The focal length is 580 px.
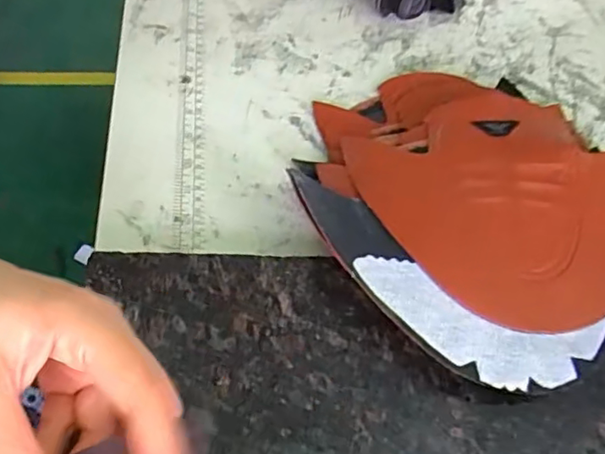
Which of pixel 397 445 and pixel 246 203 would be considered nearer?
pixel 397 445

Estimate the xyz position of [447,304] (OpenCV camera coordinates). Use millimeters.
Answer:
(77, 43, 352)

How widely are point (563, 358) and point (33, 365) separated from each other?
27.6 centimetres

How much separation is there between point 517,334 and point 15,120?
146.7 centimetres

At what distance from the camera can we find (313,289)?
1.206 ft

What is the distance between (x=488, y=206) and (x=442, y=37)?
0.738ft

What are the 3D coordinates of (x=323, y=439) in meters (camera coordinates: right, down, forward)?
(0.008, 0.112, 0.319)

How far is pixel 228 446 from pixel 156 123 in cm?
25.6

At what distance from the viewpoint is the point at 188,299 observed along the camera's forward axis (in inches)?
13.66

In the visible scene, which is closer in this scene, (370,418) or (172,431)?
(172,431)

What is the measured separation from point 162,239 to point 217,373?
10.9 cm

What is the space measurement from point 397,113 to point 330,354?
22.2 cm

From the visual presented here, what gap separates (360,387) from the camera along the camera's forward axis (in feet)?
1.110

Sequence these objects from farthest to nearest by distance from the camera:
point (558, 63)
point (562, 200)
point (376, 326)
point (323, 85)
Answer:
point (558, 63), point (323, 85), point (562, 200), point (376, 326)

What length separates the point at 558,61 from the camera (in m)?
0.558

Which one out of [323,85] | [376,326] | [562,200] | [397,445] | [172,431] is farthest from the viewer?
[323,85]

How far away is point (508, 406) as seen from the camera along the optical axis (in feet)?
1.147

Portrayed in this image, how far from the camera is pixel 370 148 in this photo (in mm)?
443

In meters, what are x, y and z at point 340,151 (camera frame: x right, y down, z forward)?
(0.025, -0.057, 0.444)

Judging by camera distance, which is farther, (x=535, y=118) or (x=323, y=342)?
(x=535, y=118)

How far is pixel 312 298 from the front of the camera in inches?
14.31

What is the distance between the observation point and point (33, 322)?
0.199 meters

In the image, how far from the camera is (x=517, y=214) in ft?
1.292
